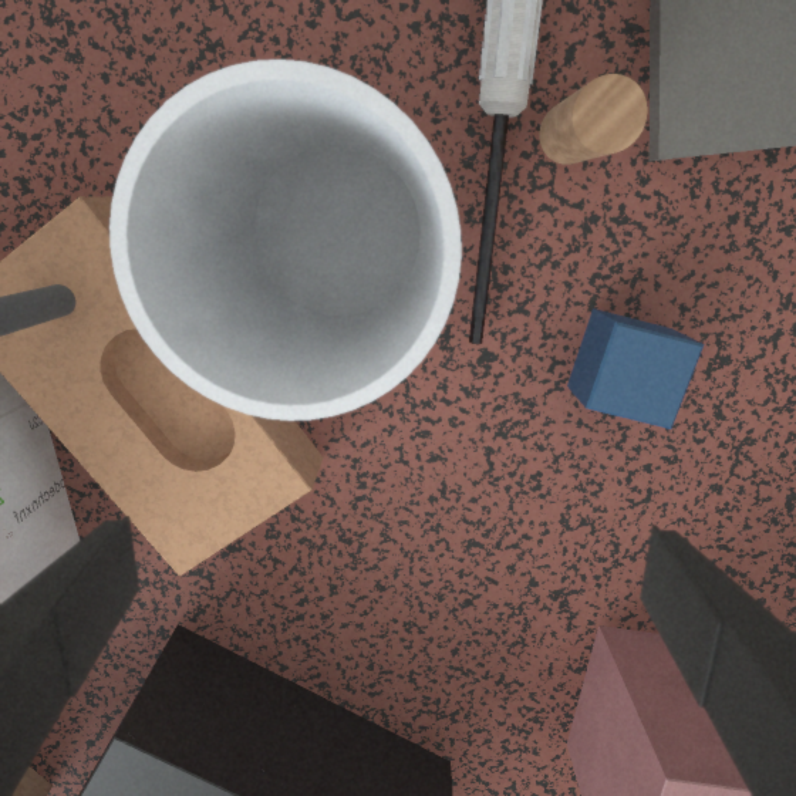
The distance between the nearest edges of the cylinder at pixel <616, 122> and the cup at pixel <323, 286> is 4.1 cm.
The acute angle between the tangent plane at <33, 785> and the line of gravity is 0 deg.
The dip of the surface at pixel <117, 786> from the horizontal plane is 0 deg.
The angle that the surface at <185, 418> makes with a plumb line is 90 deg.
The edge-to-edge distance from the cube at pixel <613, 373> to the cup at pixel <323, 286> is 6.2 cm.
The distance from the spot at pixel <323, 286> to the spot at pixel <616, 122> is 11.0 cm.
